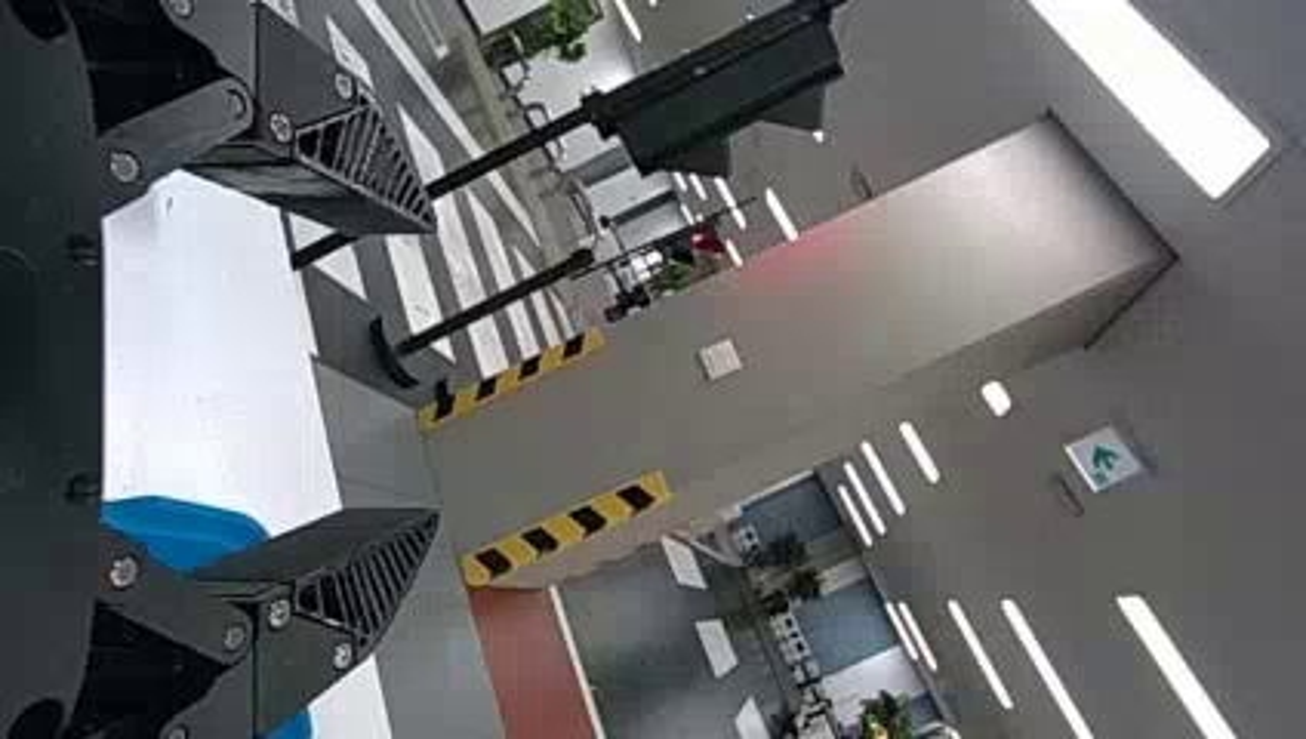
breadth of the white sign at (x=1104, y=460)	0.2 meters
